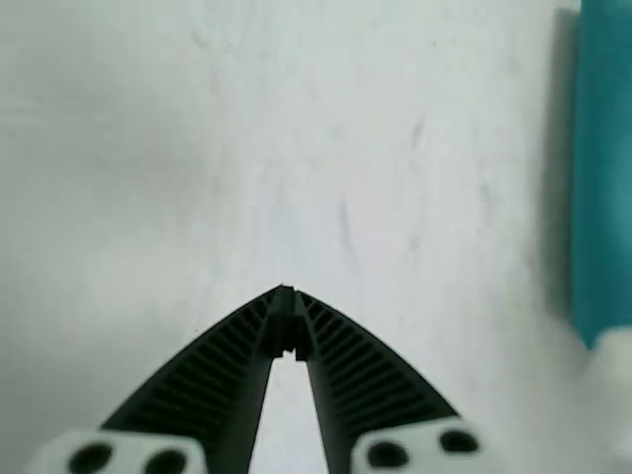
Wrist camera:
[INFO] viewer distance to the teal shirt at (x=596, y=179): 7 inches
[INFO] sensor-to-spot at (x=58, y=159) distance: 7 inches
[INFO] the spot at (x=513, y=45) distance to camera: 7 inches
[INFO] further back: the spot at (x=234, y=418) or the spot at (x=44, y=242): the spot at (x=44, y=242)
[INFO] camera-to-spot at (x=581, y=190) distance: 7 inches
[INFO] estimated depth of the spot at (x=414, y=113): 7 inches
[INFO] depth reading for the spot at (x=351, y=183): 7 inches
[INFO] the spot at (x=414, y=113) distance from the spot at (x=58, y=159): 6 inches
